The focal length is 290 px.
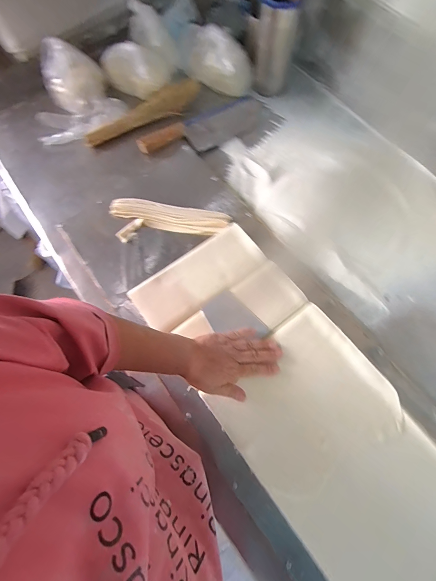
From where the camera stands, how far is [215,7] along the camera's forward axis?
0.846 metres

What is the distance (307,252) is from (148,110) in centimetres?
53.1

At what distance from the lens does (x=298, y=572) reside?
429 millimetres

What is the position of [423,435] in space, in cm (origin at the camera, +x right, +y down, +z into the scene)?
(31.6, 22.3, 45.2)

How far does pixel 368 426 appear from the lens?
0.456 meters

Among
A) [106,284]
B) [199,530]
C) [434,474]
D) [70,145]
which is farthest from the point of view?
[70,145]

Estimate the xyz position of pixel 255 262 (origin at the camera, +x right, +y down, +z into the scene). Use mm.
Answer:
(71, -54, 561)

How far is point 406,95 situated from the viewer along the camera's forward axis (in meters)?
0.648

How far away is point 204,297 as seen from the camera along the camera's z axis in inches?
21.24

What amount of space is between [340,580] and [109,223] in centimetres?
72.4

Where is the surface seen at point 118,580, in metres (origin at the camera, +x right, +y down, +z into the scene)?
(-0.056, 0.163, 0.165)

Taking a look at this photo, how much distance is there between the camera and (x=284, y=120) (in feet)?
2.458

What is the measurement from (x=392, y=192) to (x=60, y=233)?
730 mm

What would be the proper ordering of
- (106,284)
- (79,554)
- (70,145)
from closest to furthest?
1. (79,554)
2. (106,284)
3. (70,145)

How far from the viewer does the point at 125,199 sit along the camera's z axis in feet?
2.147

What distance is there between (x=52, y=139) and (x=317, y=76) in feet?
2.248

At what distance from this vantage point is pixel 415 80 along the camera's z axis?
62.3 cm

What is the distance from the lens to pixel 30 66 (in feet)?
2.628

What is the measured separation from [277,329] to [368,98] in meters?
0.627

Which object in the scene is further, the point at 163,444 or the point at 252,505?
the point at 252,505

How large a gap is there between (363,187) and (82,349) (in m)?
0.656

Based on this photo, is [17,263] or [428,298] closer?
[428,298]

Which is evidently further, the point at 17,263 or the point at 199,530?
the point at 17,263
